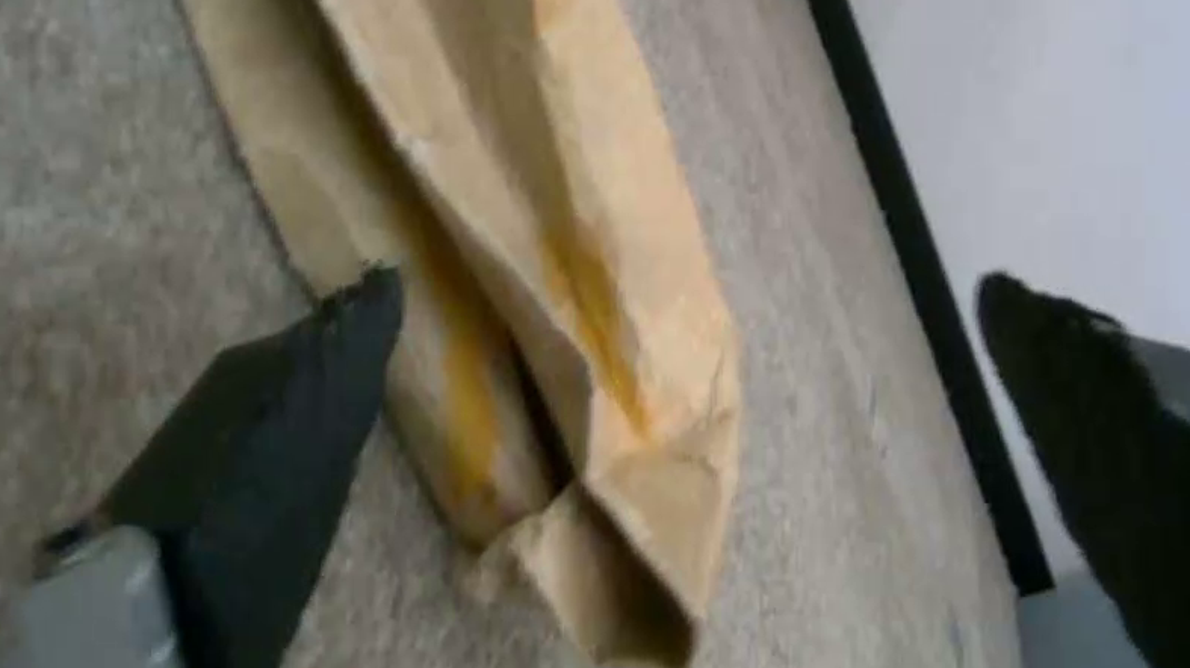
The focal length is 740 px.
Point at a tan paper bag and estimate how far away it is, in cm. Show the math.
Location: (422, 53)
Edge pixels: (288, 249), (669, 137)
Size in the image = √((669 − 288)² + (249 − 137)²) = 397 px
Physical size ≈ 9.5 cm
Distance from the camera = focal length × physical size ÷ size in the image = 740 × 9.5 ÷ 397 = 17.7 cm
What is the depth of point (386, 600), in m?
0.17
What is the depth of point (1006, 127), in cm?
85.6
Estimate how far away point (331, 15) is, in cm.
15.6
